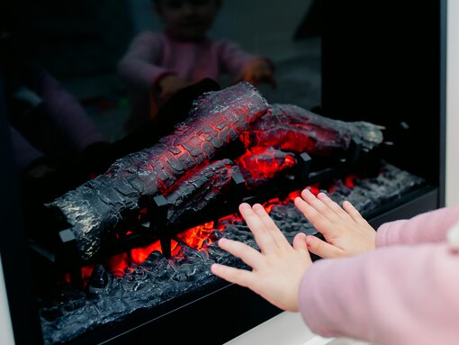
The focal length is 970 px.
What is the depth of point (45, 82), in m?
1.11
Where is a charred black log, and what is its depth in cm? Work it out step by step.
Pixel: (157, 165)
Endpoints: (71, 226), (258, 93)
Span in pixels = sqrt((258 - 71)**2 + (226 - 93)**2) = 229 px
Real span ~ 28.0 cm
Depth = focal length * real span / span in pixels = 970 * 28.0 / 229 = 118.6 cm
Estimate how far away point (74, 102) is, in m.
1.14
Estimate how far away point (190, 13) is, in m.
1.24
